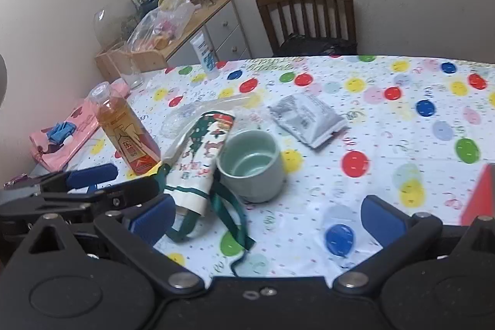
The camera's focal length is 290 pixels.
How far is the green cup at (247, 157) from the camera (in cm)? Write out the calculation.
Physical span ≈ 10.4 cm
Opposite edges: (241, 131), (259, 202)
Span in pixels = √((259 - 241)² + (202 - 131)²) = 73 px
Distance from the camera = focal length · physical span / span in pixels = 290 · 10.4 / 73 = 41.3 cm
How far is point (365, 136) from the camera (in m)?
0.444
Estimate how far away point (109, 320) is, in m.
0.040
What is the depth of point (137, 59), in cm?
86.7
